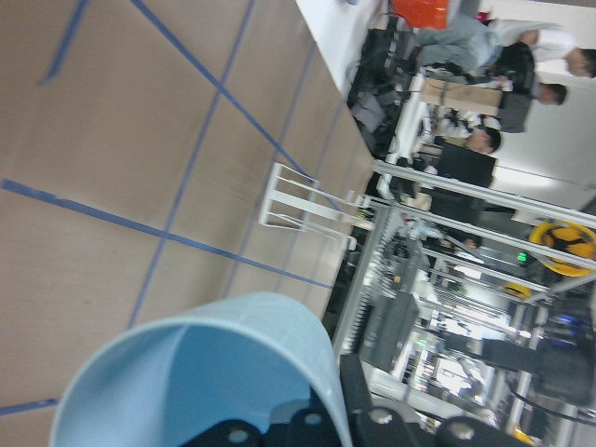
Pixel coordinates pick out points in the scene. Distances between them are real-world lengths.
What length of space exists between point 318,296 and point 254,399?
1252 millimetres

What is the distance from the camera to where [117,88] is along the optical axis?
49.1cm

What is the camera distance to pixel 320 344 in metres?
0.15

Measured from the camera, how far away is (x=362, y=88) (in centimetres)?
129.7

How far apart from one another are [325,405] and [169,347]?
0.286ft

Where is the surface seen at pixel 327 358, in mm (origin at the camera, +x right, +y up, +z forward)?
(9, -43, 139)

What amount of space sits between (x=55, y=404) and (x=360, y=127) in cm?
108.3

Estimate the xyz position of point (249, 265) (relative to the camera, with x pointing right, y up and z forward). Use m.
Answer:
(-0.110, -0.087, 0.920)

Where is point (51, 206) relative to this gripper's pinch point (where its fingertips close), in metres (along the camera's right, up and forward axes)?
(-0.279, 0.078, 0.301)

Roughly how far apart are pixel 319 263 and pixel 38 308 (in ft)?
3.05

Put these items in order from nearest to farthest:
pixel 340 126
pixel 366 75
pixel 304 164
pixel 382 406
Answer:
1. pixel 382 406
2. pixel 304 164
3. pixel 340 126
4. pixel 366 75

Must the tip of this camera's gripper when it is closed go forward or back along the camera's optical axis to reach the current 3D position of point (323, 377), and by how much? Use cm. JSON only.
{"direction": "back", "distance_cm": 4.1}

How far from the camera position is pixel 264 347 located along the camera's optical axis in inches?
8.03

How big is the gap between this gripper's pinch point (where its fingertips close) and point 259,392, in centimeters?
5.3

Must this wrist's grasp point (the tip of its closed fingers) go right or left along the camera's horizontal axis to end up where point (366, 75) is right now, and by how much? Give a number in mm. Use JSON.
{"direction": "right", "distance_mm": 185}

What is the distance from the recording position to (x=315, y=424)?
0.11 metres

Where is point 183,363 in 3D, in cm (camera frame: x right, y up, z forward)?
(-5.0, -5.9, 18.3)

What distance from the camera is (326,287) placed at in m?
1.48

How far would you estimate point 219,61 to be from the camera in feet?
2.09

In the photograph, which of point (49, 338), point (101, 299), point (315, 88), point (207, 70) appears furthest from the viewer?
point (315, 88)

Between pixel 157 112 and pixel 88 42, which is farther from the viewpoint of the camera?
pixel 157 112

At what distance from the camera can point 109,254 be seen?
0.56 metres

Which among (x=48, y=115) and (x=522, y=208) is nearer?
(x=48, y=115)

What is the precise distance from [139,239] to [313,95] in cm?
53.1

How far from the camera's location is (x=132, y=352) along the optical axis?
0.15m

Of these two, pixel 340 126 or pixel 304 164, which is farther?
pixel 340 126

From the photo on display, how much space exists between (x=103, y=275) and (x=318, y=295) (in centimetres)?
94.5
